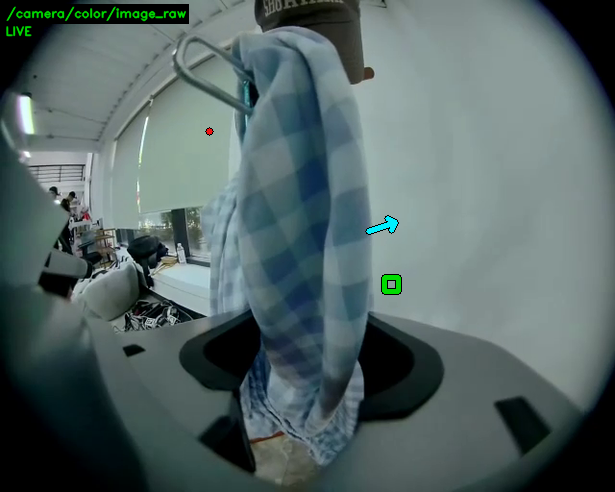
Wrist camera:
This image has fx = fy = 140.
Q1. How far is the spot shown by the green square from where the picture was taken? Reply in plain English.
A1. About 57.3 cm from the camera.

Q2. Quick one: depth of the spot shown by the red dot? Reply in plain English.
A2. Somewhere near 79.6 cm.

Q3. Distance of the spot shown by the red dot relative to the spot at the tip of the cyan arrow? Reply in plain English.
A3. Best guess: 133.6 cm.

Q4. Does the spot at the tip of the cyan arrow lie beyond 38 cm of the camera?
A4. yes

